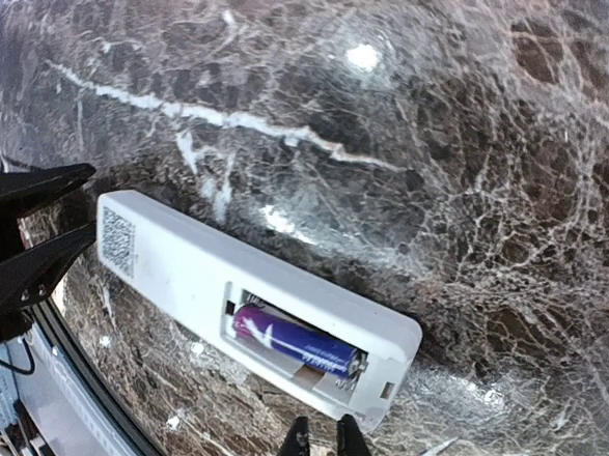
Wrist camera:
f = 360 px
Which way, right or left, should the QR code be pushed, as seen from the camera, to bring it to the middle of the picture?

Right.

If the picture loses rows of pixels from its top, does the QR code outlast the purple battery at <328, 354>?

No.

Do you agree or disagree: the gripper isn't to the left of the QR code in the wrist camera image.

Agree.

